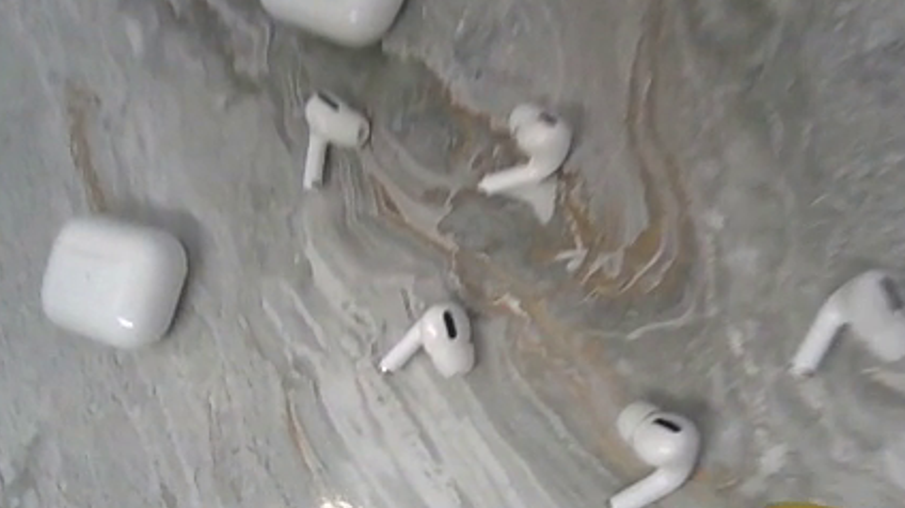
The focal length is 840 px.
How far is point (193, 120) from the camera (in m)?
0.32
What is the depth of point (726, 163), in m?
0.23
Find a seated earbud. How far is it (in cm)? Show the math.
Pixel: (867, 302)
Edges: (792, 361), (904, 304)
Size in pixels = √((904 - 792)² + (361 - 304)²) = 126 px
True size ≈ 3.0 cm
Distance = focal length × true size / size in pixels = 840 × 3.0 / 126 = 20.0 cm
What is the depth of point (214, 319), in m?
0.30
